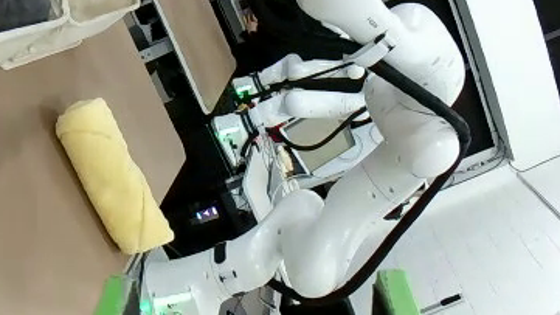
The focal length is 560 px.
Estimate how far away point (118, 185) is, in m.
0.714
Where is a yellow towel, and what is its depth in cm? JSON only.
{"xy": [93, 143], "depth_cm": 70.0}
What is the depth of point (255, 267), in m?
1.062
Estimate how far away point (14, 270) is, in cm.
52.2
